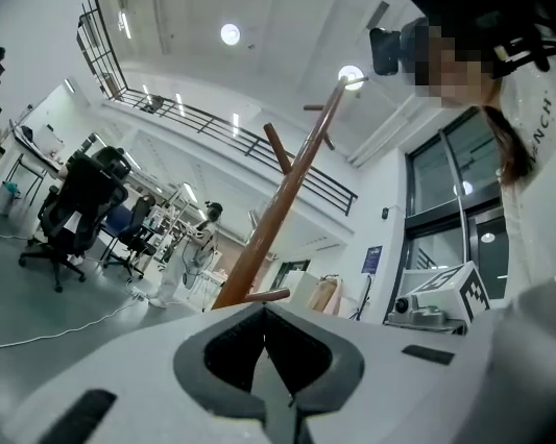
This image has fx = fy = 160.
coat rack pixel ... x=278, y=212
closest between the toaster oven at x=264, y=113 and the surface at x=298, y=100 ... Not in this picture.
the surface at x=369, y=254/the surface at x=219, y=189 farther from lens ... The surface at x=219, y=189.
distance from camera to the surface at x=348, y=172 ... 13ft.
